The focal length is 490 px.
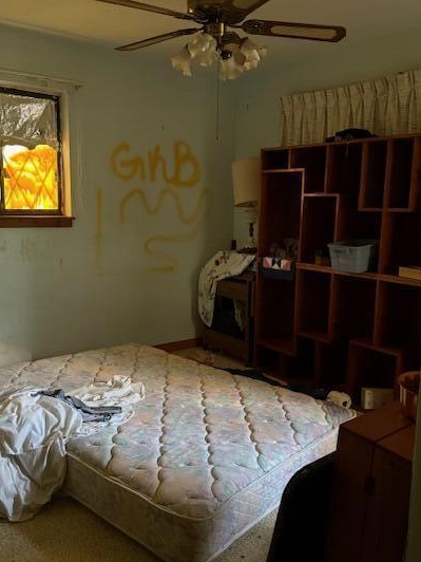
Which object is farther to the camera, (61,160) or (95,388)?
(61,160)

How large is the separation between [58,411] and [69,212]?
193 cm

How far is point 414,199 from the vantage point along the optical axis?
2.86 m

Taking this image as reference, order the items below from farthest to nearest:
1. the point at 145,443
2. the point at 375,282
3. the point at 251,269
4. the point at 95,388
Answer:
the point at 251,269
the point at 375,282
the point at 95,388
the point at 145,443

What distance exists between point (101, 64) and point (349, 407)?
308 centimetres

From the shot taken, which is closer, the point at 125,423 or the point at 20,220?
the point at 125,423

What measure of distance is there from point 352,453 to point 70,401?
1.85 meters

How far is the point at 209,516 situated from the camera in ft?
5.71

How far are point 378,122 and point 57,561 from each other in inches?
125

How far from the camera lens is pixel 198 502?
5.86 feet

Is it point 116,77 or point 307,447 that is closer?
point 307,447

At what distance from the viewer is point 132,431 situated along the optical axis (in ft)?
7.65

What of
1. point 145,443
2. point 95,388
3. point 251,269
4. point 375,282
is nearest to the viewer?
point 145,443

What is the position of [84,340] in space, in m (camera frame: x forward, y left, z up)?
(4.02, 1.02, -0.48)

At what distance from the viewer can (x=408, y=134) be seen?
9.35 ft

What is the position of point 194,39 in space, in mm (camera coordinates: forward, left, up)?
(2224, 71, 1086)

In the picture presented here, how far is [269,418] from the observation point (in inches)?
98.4

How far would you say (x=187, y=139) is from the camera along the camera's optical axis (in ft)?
14.2

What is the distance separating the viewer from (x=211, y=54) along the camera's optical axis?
230 cm

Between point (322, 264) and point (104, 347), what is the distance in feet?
6.26

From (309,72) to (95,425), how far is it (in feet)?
10.1

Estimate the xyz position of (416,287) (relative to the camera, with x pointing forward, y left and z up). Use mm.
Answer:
(3198, -1350, -45)

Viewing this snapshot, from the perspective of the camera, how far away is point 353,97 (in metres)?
3.52
